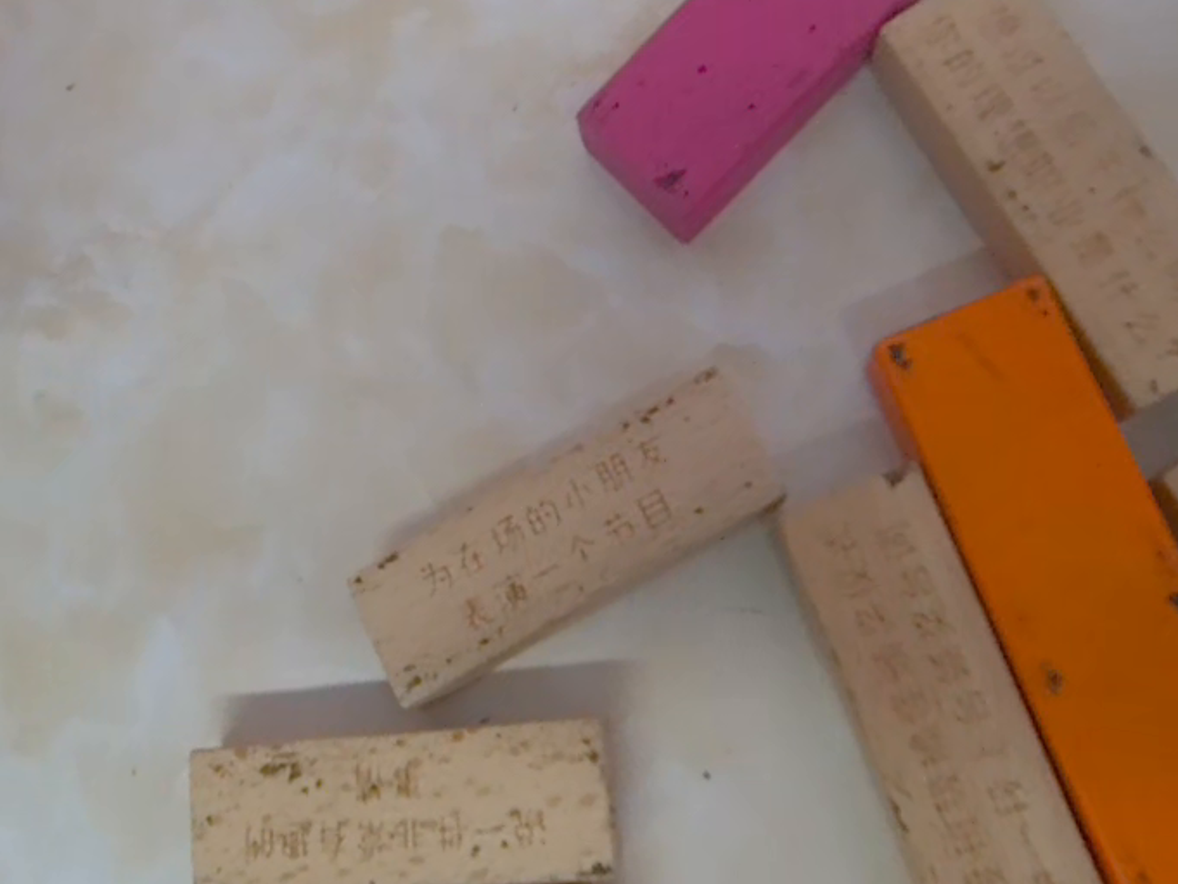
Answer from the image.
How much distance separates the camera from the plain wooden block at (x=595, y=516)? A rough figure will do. Around 8 in.
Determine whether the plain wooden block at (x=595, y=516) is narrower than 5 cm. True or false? true
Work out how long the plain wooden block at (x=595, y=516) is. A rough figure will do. It's about 3 in long.
